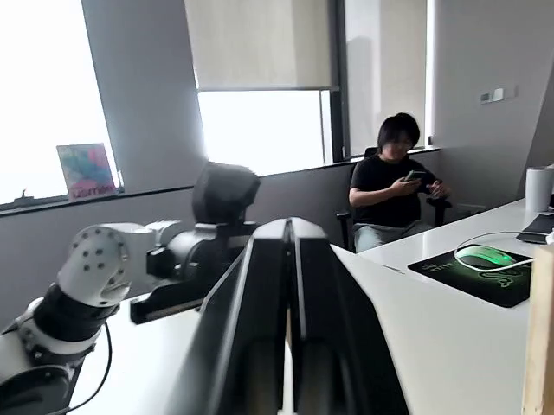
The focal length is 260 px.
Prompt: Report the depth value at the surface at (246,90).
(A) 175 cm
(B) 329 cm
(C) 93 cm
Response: (A) 175 cm

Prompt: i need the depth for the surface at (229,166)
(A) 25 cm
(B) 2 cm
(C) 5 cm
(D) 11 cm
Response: (A) 25 cm

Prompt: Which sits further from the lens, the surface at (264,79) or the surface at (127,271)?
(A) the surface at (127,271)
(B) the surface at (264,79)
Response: (B) the surface at (264,79)

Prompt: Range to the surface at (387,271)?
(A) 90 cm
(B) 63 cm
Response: (B) 63 cm

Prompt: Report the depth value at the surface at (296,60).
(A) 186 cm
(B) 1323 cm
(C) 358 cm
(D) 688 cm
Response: (A) 186 cm

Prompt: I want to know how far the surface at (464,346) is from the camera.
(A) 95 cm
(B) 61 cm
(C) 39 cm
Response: (C) 39 cm

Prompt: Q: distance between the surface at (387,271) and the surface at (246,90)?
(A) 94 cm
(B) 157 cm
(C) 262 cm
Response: (B) 157 cm

